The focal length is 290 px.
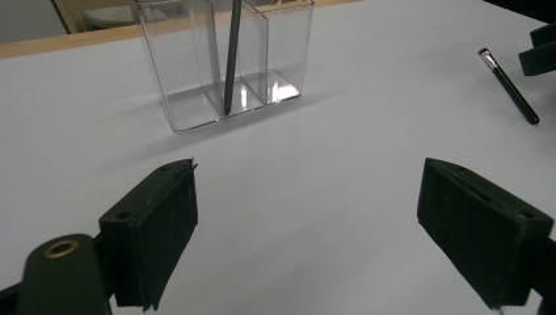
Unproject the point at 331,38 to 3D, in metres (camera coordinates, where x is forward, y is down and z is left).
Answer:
(0.377, -0.158, -0.070)

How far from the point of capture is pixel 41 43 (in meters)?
0.37

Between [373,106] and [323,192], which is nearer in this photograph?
[323,192]

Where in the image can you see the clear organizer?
[223, 59]

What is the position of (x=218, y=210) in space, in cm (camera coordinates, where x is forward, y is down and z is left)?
(18.7, 3.5, 4.0)

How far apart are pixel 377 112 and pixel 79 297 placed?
26.4 cm

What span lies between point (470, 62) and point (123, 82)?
402mm

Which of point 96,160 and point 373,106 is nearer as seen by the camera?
point 96,160

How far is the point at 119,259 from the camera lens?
0.212 ft

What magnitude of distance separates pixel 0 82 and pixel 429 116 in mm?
415

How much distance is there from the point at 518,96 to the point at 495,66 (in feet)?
0.22

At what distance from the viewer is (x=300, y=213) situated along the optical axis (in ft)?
0.62

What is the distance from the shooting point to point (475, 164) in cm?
22.7

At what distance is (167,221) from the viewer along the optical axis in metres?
0.08

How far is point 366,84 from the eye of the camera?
303mm

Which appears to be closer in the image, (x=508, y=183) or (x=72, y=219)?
(x=72, y=219)

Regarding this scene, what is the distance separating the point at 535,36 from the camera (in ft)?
1.03

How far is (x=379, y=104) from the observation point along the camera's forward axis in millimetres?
279
